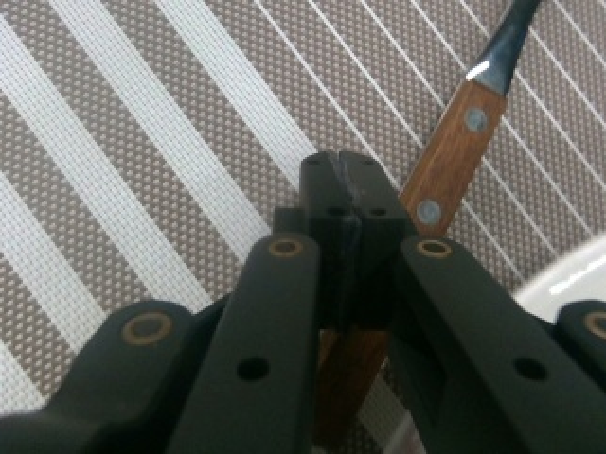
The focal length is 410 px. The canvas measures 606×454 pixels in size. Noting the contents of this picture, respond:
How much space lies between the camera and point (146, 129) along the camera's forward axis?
0.349ft

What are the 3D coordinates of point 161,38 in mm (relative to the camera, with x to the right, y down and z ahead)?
(-38, -50, 110)

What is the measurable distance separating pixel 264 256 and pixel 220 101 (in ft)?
0.175

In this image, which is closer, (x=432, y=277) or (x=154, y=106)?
(x=432, y=277)

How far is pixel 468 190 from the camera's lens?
0.373 ft

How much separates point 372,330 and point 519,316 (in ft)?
0.109

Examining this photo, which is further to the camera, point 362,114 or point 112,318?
point 362,114

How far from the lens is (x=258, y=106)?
110 millimetres

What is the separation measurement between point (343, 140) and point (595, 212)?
76 millimetres

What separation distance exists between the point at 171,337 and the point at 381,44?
0.319ft

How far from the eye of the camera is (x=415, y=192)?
98mm

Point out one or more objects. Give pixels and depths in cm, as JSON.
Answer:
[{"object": "wooden handle", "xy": [457, 150], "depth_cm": 10.1}]

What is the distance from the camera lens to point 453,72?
0.117 metres

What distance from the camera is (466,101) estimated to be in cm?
11.1

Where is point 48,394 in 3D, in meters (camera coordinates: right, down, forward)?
(-0.059, 0.039, 0.096)

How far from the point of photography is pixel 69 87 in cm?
10.6

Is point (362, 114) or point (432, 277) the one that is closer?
point (432, 277)

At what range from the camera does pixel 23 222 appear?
100 millimetres
